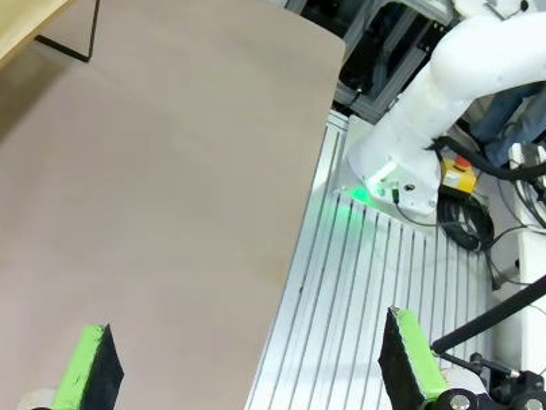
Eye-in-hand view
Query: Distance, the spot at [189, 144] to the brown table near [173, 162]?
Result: 1.7 in
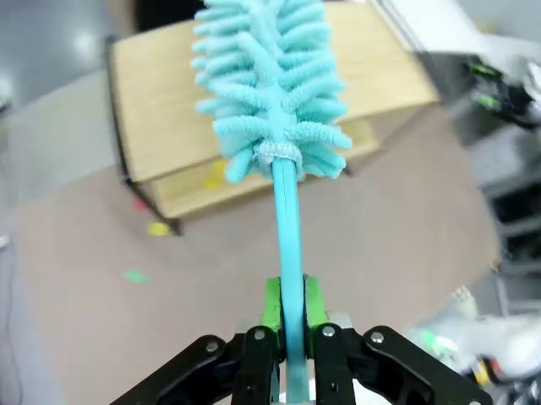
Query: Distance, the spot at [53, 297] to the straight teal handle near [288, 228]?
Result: 25.6 in
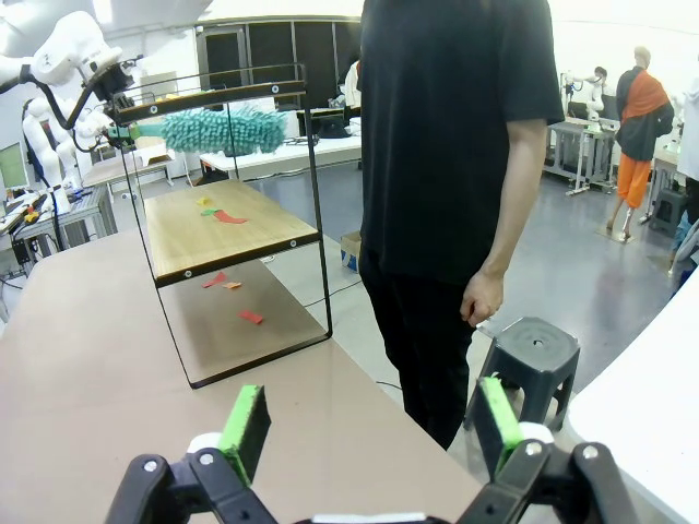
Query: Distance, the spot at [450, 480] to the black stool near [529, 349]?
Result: 36.2 in
